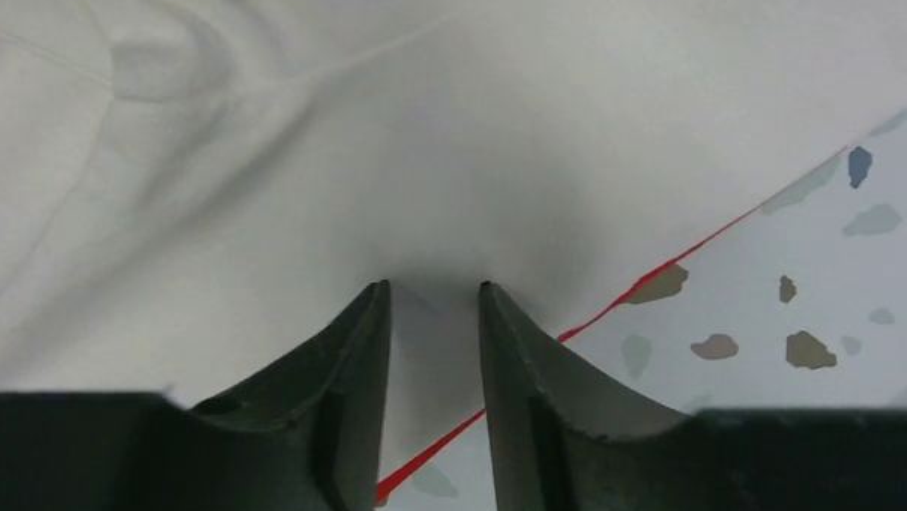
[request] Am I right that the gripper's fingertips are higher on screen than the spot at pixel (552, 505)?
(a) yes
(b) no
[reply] (a)
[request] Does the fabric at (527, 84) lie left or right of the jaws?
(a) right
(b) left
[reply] (a)
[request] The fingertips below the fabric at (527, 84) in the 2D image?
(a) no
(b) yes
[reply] (b)
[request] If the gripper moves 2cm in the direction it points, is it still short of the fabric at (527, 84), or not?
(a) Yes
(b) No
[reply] (a)
